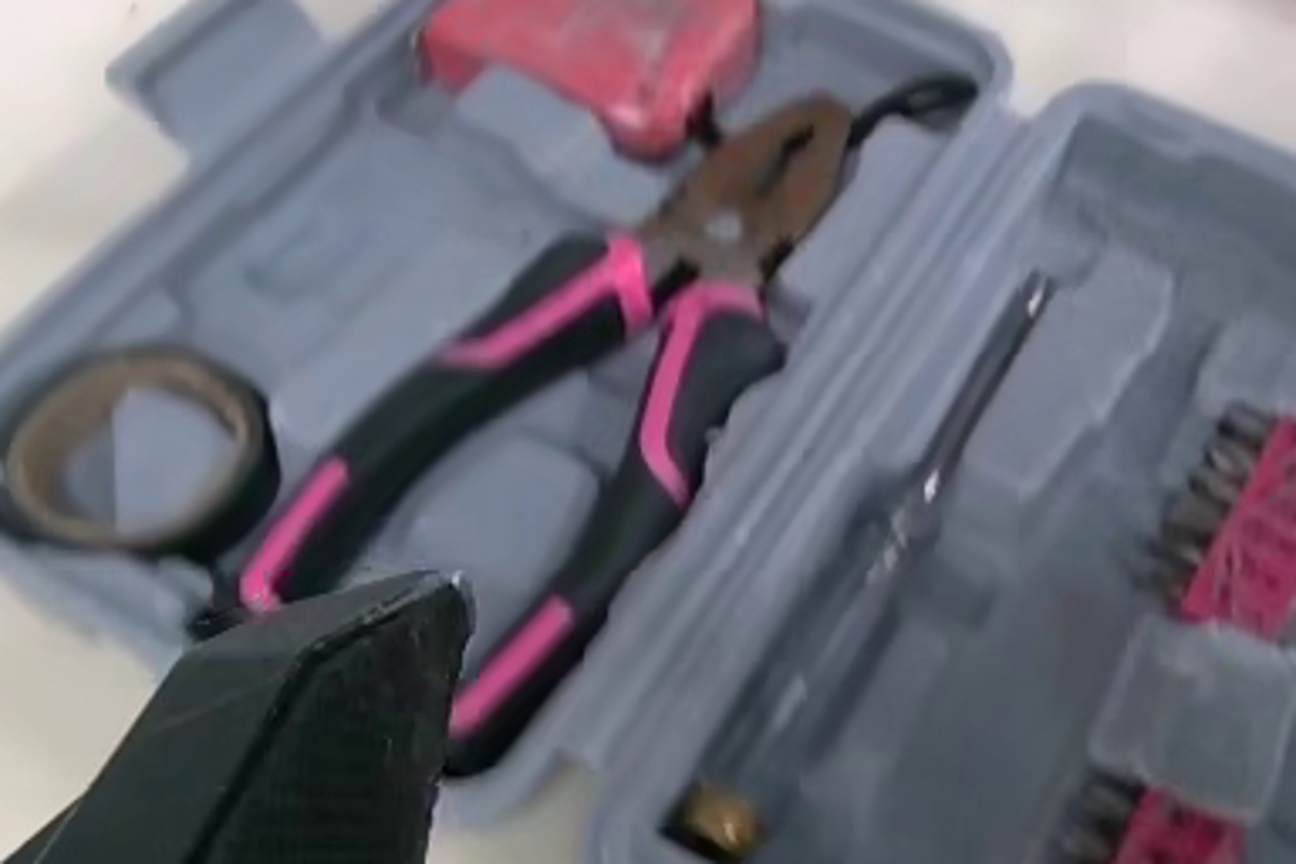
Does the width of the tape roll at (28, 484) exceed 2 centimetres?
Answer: yes
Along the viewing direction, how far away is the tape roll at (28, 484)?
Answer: 21.6 centimetres
